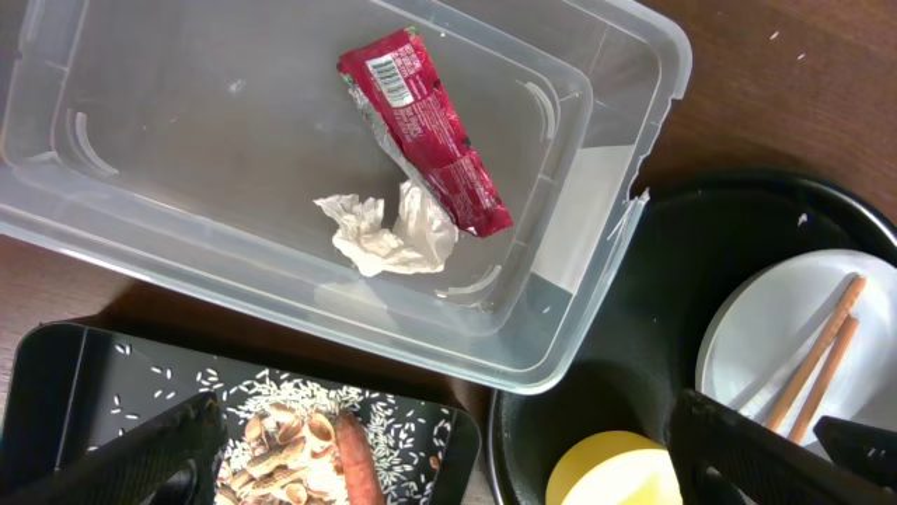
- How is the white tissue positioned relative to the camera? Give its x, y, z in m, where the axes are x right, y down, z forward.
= [-0.024, -0.002, 0.273]
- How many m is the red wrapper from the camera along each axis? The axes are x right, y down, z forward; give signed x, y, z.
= [-0.037, -0.110, 0.270]
